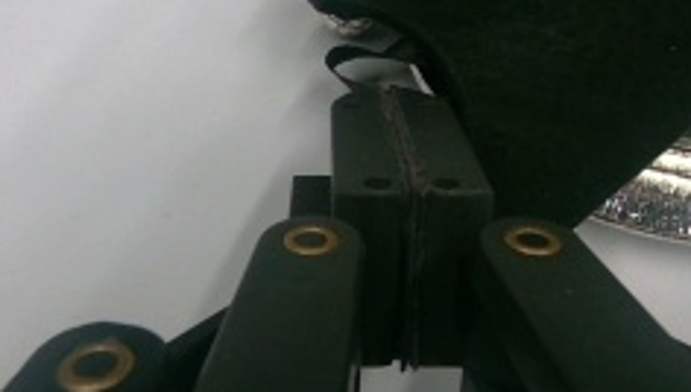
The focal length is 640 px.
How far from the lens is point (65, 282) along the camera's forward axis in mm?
143

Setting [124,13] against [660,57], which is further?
[124,13]

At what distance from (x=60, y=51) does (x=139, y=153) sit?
37 millimetres

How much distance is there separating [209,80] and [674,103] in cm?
10.3

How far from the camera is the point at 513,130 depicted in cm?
12.1

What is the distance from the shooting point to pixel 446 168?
8.8cm

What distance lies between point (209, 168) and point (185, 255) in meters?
0.021

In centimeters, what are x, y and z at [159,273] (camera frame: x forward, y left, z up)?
(14.2, 4.1, -1.7)

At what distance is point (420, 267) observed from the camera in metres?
0.085

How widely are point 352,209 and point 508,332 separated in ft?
0.083

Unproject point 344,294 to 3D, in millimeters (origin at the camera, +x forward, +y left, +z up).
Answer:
(69, 0, -11)

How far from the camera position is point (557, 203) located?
0.116 meters

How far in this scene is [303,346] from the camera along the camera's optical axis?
62mm

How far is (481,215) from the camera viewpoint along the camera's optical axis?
0.083 m

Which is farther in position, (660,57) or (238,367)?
(660,57)

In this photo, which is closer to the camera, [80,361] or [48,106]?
[80,361]

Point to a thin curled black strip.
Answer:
(355, 65)

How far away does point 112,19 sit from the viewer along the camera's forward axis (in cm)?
16.2
